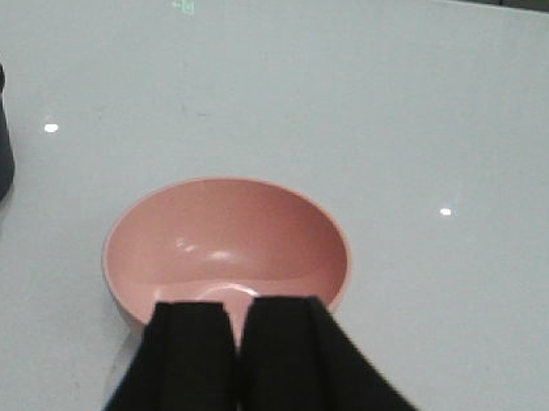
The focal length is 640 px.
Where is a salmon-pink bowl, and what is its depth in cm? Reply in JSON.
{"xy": [216, 240], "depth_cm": 40.8}
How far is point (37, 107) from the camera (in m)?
0.588
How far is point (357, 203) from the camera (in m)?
0.478
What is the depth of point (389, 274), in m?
0.418
